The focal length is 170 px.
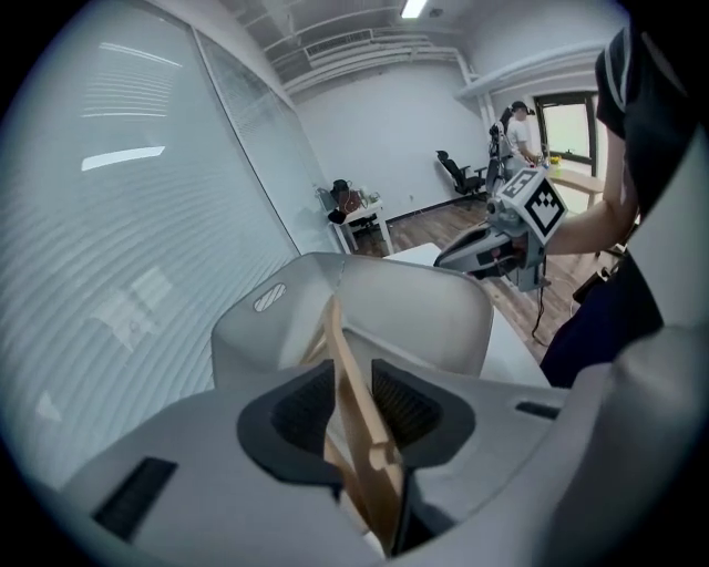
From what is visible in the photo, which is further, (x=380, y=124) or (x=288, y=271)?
(x=380, y=124)

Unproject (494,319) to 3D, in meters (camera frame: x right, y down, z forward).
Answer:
(0.318, 0.092, 0.313)

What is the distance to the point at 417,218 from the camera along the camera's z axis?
314.6 cm

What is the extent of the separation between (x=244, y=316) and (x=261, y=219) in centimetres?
47.4

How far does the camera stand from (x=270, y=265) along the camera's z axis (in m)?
0.586

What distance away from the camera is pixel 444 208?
3104 millimetres

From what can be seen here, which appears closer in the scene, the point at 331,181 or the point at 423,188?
the point at 331,181

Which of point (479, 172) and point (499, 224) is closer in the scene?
point (499, 224)

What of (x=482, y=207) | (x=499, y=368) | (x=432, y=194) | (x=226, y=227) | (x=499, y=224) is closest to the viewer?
(x=499, y=224)

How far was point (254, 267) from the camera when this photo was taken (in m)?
0.496

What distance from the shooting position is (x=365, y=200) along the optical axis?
1.831 m

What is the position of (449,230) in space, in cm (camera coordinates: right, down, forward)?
(144.5, -75.0, 233.8)

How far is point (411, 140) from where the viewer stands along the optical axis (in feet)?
8.196

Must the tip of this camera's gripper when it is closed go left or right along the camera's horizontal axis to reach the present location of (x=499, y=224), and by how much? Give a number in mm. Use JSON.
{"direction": "right", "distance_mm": 187}

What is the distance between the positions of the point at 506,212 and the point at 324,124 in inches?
129.83

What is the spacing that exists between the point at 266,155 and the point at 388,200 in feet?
8.885

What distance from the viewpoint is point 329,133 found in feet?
7.472

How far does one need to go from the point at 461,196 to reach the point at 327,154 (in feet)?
9.588

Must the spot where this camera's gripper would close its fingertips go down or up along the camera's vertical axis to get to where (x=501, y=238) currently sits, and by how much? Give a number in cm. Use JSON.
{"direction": "up", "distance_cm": 10.5}

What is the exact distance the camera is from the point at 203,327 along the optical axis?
0.904 feet

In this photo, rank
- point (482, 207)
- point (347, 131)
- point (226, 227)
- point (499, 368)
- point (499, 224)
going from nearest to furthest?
1. point (499, 224)
2. point (499, 368)
3. point (226, 227)
4. point (347, 131)
5. point (482, 207)

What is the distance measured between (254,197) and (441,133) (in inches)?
149.00

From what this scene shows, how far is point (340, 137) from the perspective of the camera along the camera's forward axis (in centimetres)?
234.7

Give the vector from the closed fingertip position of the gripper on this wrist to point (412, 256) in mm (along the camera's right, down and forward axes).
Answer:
(218, -145, 529)

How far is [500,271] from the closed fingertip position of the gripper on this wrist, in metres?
0.217

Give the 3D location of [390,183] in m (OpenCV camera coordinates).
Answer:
(0.664, -1.821, 2.885)

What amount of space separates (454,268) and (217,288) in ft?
1.612
